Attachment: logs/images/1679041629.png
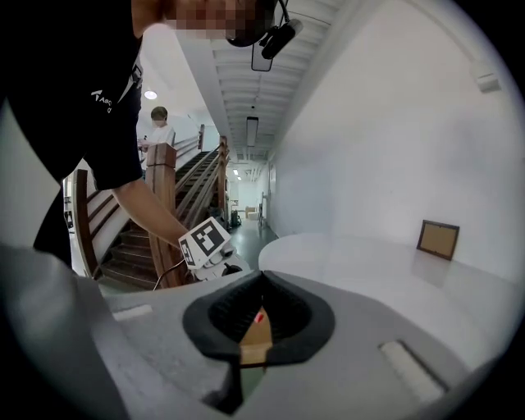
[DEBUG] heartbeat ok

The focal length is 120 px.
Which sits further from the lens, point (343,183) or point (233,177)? point (233,177)
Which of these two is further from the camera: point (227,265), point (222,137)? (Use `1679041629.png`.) point (222,137)
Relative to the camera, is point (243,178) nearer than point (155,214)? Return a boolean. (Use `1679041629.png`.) False
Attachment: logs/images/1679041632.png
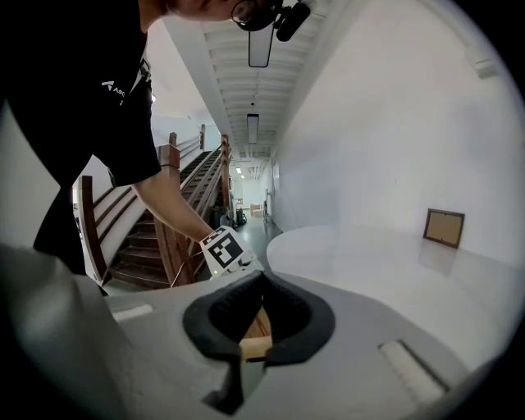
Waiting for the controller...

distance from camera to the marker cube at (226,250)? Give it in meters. 0.22
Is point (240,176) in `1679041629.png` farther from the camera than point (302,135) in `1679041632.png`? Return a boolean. True
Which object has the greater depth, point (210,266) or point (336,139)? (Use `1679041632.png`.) point (336,139)
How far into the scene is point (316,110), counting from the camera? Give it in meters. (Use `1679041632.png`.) 1.15
